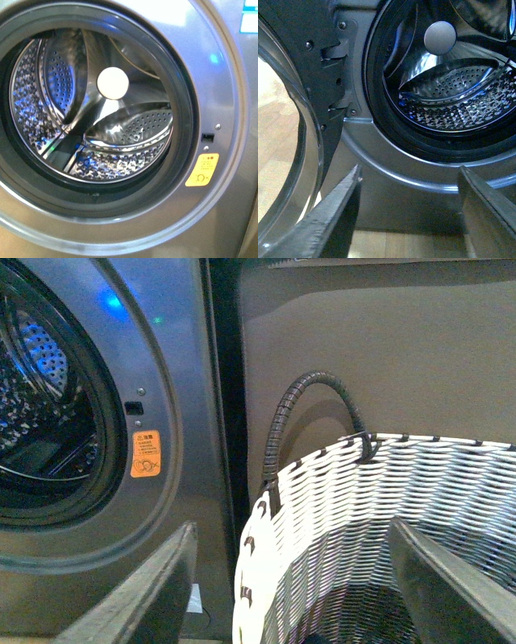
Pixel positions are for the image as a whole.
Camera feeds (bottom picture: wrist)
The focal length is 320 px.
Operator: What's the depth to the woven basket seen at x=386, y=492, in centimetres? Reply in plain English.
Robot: 38.0 centimeters, roughly.
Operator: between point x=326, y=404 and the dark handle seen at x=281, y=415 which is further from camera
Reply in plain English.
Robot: I think point x=326, y=404.
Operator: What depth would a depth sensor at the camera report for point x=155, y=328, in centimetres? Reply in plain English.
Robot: Point x=155, y=328 sits about 29.3 centimeters away.
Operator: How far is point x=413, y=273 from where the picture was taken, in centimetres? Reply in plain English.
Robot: Close to 27.8 centimeters.
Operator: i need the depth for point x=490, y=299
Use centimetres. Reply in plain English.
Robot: Its depth is about 28.1 centimeters.
